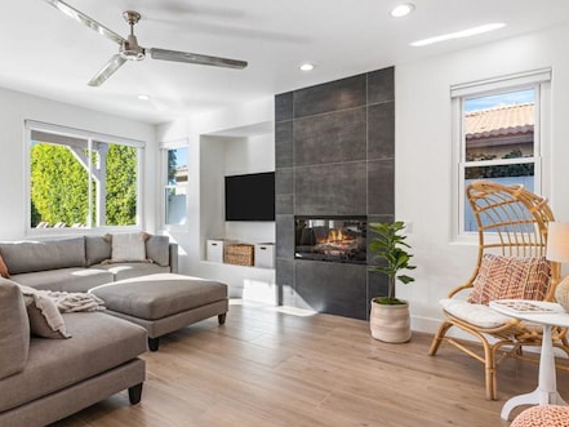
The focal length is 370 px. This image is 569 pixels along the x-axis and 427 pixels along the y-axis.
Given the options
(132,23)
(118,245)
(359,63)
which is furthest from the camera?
(118,245)

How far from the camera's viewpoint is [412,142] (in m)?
3.85

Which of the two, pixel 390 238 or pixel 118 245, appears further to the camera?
pixel 118 245

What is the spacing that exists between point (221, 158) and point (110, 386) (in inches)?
173

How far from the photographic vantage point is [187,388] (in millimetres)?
2381

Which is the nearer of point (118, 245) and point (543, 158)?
point (543, 158)

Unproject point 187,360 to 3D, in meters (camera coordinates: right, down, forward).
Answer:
(-0.78, 1.18, 2.85)

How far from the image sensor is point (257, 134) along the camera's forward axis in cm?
572

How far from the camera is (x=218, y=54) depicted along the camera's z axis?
350 cm

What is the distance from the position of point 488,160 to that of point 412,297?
149 centimetres

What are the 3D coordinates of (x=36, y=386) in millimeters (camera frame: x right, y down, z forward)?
(-1209, 844, 1662)

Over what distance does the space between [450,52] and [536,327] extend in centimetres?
254

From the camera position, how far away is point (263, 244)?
511 centimetres

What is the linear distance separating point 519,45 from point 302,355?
324 centimetres

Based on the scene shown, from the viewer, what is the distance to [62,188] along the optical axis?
4.99 meters

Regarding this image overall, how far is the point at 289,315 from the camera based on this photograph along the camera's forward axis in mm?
4224

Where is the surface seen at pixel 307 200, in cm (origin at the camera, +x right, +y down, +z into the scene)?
(26, -15, 452)

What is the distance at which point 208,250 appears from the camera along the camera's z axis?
560 centimetres

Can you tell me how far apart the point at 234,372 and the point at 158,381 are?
1.80ft

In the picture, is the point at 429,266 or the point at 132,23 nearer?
the point at 132,23

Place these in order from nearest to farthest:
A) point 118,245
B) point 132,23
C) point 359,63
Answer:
point 132,23 → point 359,63 → point 118,245

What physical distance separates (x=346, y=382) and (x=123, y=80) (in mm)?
3840

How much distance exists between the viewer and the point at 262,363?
2.85 metres
